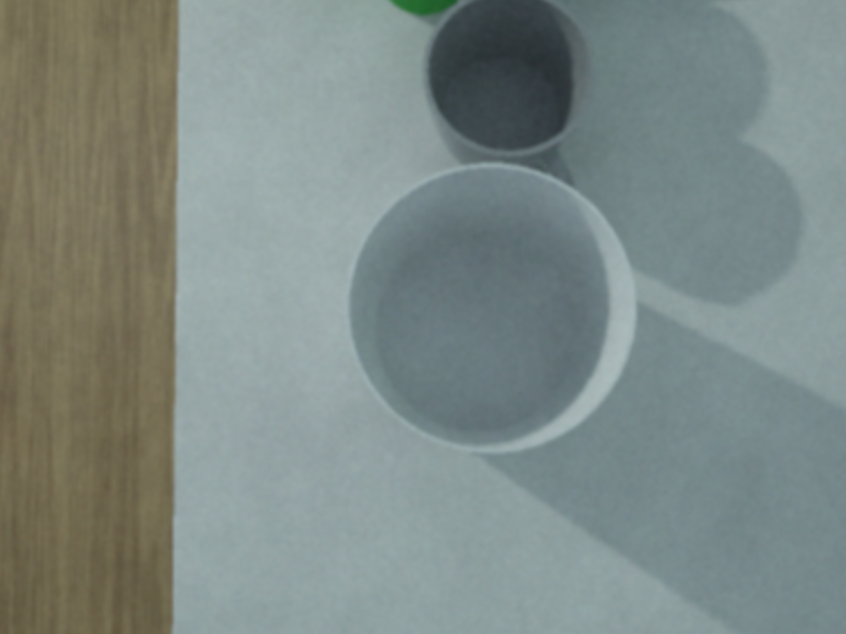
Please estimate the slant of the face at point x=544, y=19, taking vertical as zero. about 4 deg
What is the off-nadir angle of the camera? about 5 deg
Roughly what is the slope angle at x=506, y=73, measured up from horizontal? about 0 deg
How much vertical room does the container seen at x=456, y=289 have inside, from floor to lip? about 13.9 cm
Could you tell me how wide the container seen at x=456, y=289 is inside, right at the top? about 12.3 cm
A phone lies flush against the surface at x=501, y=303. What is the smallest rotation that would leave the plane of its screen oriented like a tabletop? about 0 deg
